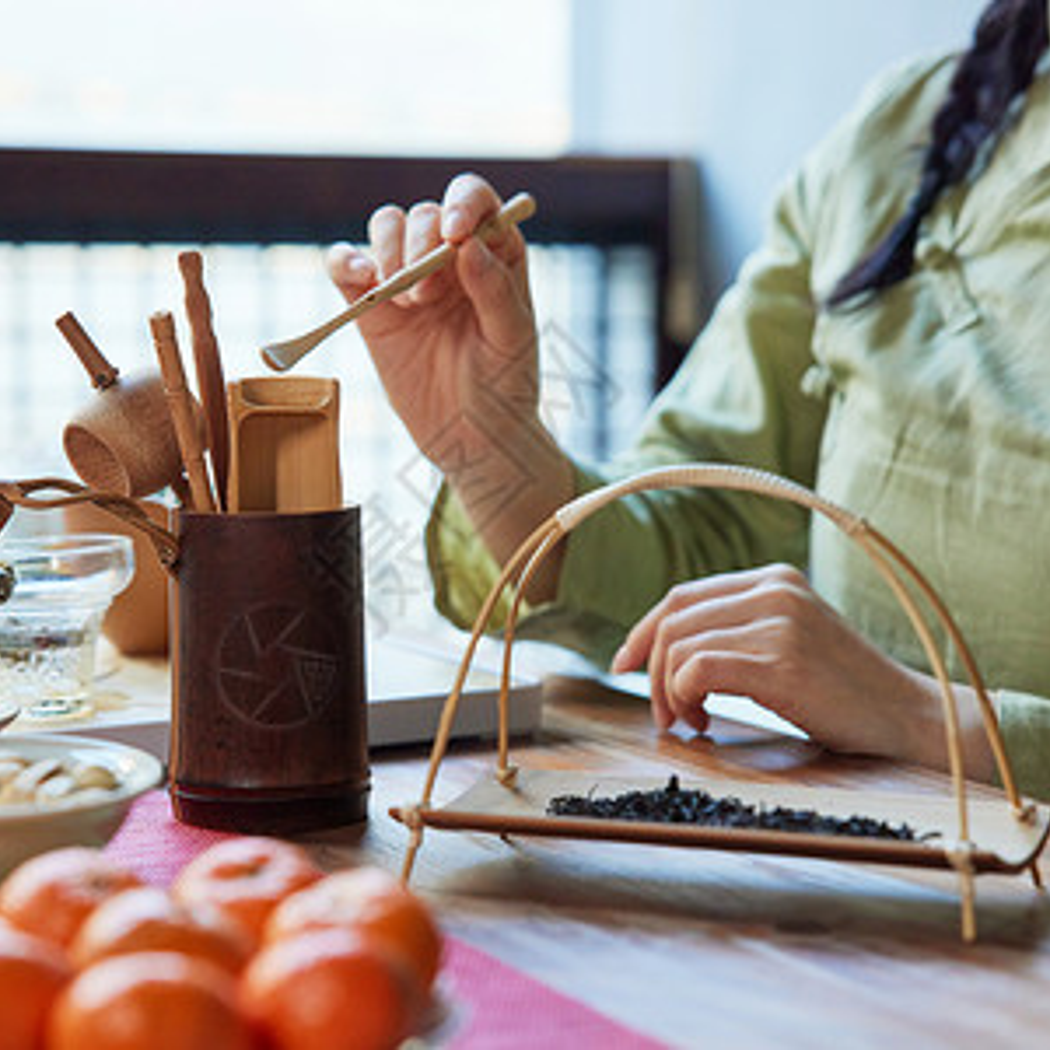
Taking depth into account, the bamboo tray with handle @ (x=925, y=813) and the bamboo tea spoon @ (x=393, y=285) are 1.2 ft apart.
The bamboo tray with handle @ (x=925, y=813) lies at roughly 3.9 ft from the camera.
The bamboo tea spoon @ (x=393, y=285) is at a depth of 4.4 ft.
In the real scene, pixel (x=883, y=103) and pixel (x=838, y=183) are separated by 0.2 ft, point to point.
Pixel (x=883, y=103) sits 6.3 ft from the camera.
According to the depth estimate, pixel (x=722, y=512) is 6.2 ft from the camera.
